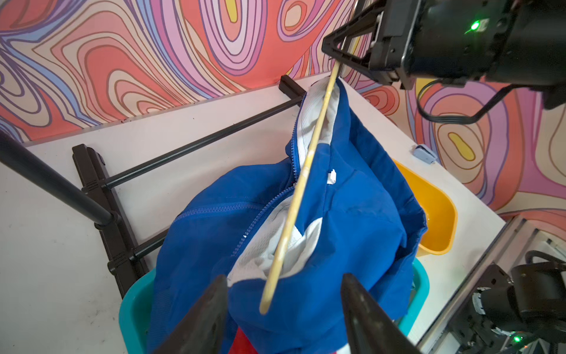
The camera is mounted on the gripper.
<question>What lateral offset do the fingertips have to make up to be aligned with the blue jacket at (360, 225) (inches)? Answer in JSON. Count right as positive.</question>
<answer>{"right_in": 2.8}</answer>
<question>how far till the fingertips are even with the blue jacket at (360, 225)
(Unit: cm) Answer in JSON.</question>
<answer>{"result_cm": 8.4}</answer>
